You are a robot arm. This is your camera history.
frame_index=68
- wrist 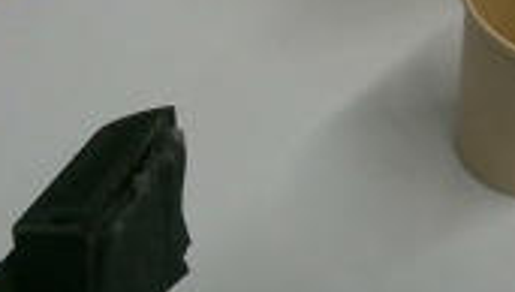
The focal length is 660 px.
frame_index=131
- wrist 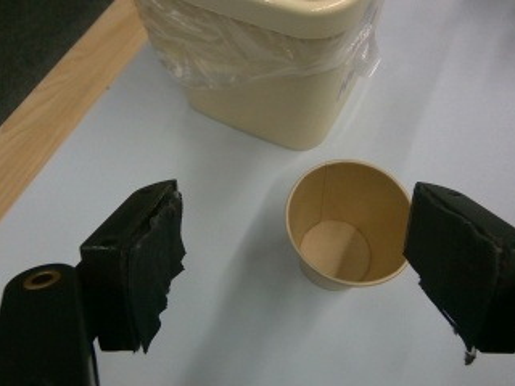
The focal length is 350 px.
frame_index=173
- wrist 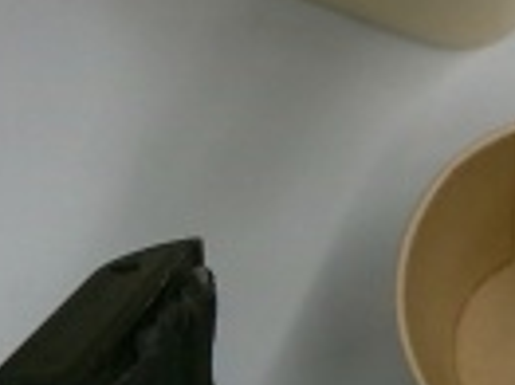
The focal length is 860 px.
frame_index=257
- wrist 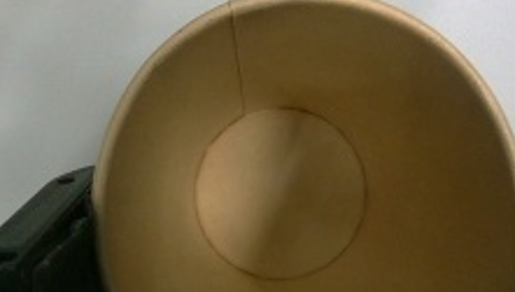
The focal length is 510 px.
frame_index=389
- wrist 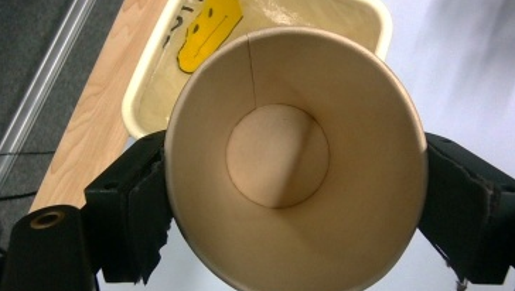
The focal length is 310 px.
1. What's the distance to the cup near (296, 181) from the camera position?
6 inches
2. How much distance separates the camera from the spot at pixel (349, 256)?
4 inches
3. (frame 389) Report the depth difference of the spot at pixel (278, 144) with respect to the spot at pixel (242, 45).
3 inches
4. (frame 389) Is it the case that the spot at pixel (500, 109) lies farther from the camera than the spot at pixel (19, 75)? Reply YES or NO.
NO
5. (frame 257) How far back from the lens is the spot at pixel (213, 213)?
6 inches
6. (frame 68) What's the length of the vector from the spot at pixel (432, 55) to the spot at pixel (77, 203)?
10 inches
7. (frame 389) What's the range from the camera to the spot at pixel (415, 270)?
13 inches
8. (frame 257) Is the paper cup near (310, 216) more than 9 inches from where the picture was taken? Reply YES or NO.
NO
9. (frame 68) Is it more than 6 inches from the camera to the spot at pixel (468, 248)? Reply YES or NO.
YES
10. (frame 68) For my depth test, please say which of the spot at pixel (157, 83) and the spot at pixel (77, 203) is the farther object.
the spot at pixel (157, 83)
